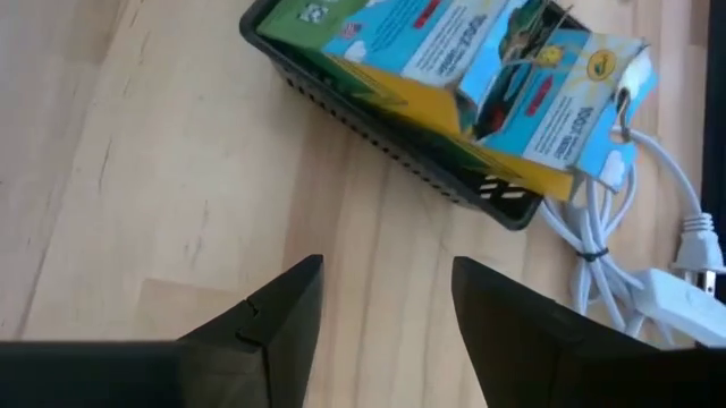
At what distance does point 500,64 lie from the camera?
0.408 ft

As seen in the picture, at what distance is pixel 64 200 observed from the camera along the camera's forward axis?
0.597ft

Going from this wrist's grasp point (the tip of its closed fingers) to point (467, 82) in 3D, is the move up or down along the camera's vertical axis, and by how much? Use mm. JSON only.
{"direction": "up", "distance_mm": 58}

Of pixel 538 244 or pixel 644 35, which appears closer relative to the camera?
pixel 538 244

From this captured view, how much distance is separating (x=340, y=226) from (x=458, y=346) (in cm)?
9.7

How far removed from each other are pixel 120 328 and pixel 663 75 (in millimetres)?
379

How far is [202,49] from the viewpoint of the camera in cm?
20.3

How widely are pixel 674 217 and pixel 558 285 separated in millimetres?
102

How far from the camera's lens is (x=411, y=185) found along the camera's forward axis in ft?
0.712

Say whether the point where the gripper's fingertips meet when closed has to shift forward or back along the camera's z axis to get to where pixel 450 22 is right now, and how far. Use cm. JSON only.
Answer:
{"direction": "forward", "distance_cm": 1.9}

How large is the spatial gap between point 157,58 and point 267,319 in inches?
7.47

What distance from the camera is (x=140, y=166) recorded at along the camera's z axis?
0.624 ft

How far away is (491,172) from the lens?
0.171m

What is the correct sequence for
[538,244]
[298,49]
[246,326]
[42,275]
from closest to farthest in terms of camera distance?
[246,326]
[298,49]
[42,275]
[538,244]

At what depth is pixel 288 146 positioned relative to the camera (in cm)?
20.6

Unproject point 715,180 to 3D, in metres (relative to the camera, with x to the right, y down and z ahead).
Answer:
(0.244, -0.017, 0.251)

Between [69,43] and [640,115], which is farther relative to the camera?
[640,115]

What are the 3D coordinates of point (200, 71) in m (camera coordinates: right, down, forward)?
(-0.088, -0.074, 0.201)

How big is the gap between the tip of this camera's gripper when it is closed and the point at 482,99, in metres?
0.063

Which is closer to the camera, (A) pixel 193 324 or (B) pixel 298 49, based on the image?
(B) pixel 298 49

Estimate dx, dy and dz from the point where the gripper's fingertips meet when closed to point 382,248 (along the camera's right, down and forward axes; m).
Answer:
(0.002, 0.006, 0.101)

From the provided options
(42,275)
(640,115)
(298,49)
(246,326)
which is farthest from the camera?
(640,115)

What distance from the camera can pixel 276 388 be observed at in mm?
65

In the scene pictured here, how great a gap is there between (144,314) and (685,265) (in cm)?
32.0

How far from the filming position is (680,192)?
0.821ft

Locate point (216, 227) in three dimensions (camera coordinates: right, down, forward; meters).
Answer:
(-0.076, 0.011, 0.194)

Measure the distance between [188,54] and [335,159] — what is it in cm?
9.8
